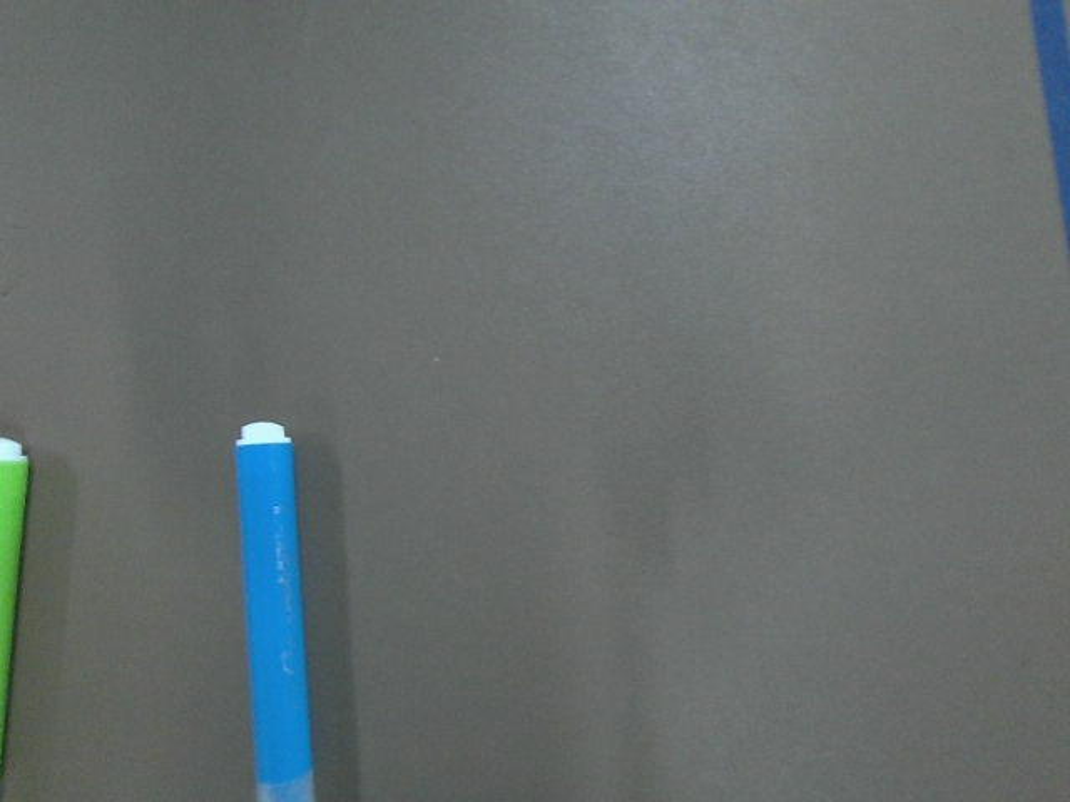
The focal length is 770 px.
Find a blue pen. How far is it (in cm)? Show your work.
Position in the image: (264, 450)
Edge pixels: (247, 614), (301, 611)
Apparent size = sqrt((301 - 247)^2 + (614 - 611)^2) = 54 px
Real size ≈ 1.3 cm
Distance from the camera = focal length * real size / apparent size = 770 * 1.3 / 54 = 18.5 cm
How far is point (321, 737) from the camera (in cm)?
21.1
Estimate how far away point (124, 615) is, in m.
0.217
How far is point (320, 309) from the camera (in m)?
0.221
